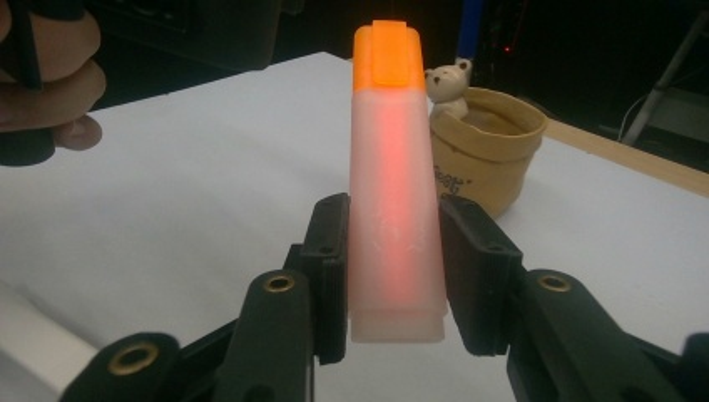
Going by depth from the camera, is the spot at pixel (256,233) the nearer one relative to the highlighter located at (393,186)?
no

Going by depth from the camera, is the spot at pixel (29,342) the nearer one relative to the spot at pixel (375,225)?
no

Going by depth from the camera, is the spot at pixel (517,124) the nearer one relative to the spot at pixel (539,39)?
yes

